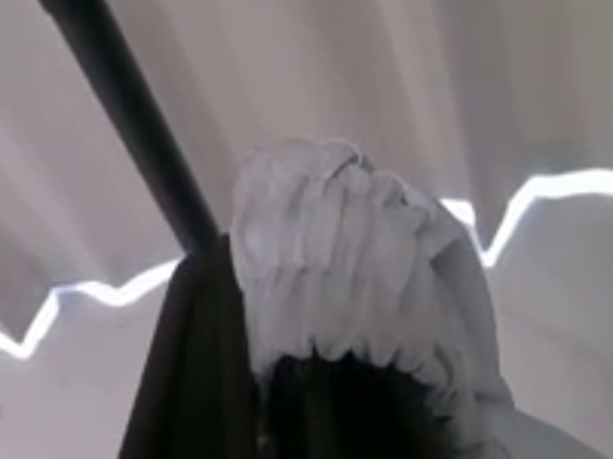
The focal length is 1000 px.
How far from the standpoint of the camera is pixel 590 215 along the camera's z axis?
155.5 centimetres

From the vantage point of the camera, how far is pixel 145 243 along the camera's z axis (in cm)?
155.4

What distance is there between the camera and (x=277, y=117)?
54.63 inches

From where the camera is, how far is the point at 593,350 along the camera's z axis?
4.669 feet

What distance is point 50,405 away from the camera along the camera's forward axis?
1574 mm

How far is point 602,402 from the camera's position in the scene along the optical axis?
4.506 ft

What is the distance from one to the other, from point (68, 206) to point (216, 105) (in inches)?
11.25

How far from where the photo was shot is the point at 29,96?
128.1 centimetres

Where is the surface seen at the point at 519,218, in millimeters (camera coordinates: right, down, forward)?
(317, -12, 1579)

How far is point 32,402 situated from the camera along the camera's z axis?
1.58 meters

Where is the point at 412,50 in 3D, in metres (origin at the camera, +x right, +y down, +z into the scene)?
(0.130, -0.227, 1.326)

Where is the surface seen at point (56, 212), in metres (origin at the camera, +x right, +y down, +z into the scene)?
(-0.381, -0.024, 1.480)

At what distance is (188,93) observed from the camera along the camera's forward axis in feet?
4.36
